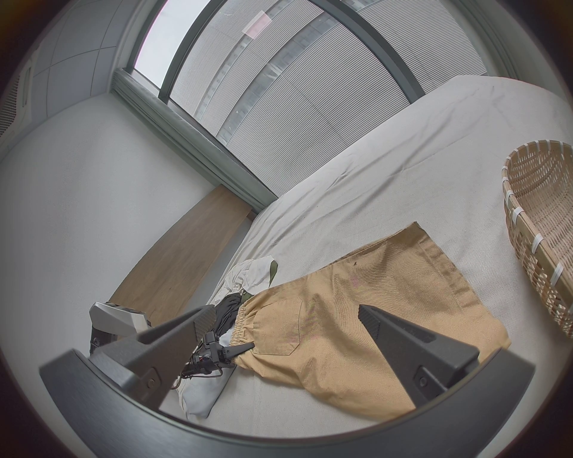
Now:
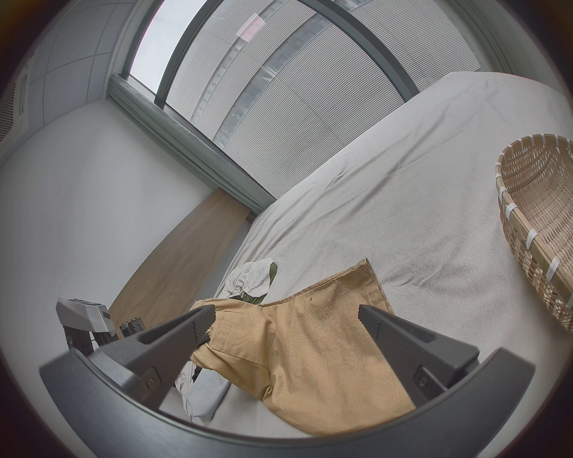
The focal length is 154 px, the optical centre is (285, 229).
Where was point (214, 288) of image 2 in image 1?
[213, 284]
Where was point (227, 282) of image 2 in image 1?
[227, 279]
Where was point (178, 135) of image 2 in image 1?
[181, 131]
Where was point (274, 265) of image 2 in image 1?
[274, 263]
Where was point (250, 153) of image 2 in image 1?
[253, 150]
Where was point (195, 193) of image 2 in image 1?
[197, 189]
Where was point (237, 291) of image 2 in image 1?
[236, 289]
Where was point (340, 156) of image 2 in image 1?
[343, 156]
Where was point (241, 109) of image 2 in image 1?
[245, 106]
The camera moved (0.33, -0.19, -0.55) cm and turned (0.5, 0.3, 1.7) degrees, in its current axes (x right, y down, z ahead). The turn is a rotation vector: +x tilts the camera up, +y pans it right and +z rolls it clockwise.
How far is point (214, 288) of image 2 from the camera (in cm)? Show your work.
Match in image 1: (213, 284)
Lens distortion: too large to triangulate
Depth by eye ≈ 97.2 cm
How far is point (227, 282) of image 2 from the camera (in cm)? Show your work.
Match in image 1: (227, 279)
Lens distortion: small
Corrected for the turn = (227, 279) rotated by (-0.5, -0.3, -1.7) degrees = (227, 282)
Disparity in x = 227 - 227 = 0 px, too small to triangulate
Depth by eye ≈ 63.1 cm
